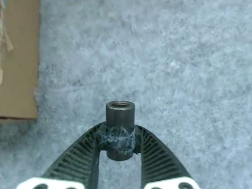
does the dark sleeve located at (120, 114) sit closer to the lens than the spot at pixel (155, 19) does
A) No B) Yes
B

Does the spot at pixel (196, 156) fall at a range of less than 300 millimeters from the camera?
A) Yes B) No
A

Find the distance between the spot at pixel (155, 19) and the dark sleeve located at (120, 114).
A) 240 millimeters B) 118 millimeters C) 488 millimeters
B

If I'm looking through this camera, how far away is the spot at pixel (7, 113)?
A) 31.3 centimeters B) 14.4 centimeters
B

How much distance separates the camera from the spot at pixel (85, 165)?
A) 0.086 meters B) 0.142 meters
A

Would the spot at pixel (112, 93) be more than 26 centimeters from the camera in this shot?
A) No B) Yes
A

